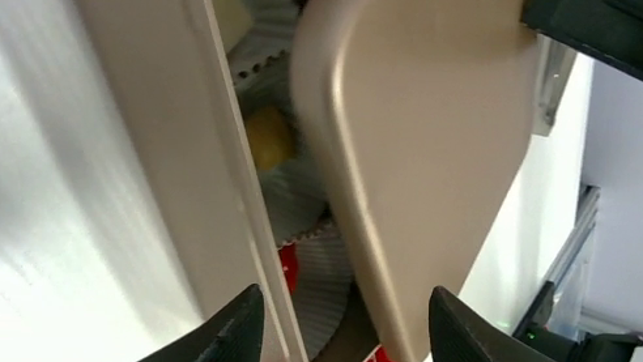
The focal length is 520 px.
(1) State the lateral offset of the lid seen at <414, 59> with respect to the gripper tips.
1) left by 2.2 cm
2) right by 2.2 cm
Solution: 2)
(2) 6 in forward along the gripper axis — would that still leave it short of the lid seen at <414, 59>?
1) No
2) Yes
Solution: 1)
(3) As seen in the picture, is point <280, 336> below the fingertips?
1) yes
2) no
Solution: 1)
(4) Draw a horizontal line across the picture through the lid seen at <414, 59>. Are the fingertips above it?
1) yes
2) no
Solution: 2)
